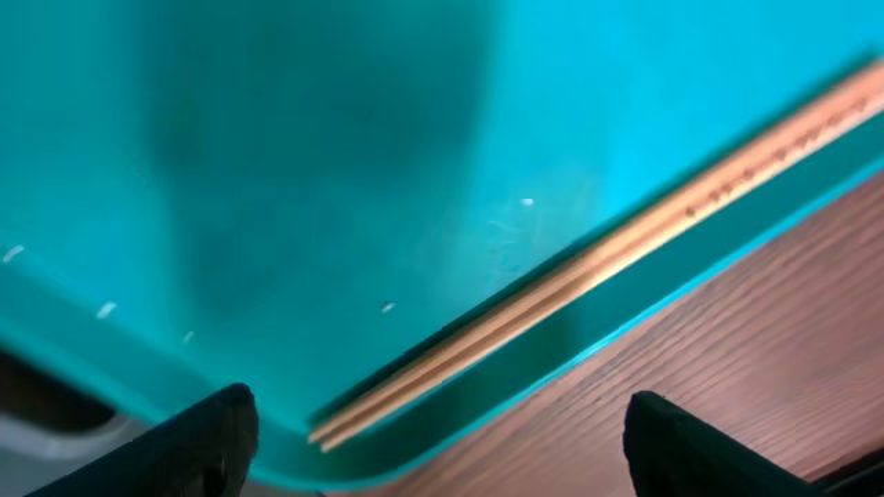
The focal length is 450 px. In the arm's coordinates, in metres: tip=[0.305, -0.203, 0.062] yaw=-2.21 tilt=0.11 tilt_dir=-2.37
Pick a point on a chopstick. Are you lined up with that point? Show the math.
Chopstick: pixel (846, 108)
Spot straight below the gripper: (420, 256)
Offset right in the image ≈ 0.138 m
Offset up in the image ≈ 0.050 m
Image right, in the arm's axes = (cos(yaw), sin(yaw)) = (cos(-2.21), sin(-2.21)) = (-0.597, -0.803)
Image up, in the arm's axes = (-sin(yaw), cos(yaw)) = (0.803, -0.597)
Move = offset right × image right + offset up × image up = 0.138 × (-0.597, -0.803) + 0.050 × (0.803, -0.597) = (-0.042, -0.141) m
Goal = tip + move = (0.305, -0.203) + (-0.042, -0.141) = (0.263, -0.344) m
Length of the move = √((-0.042)² + (-0.141)²) = 0.147 m
Lined up (within 0.02 m)? 0.147 ≥ 0.02, so no
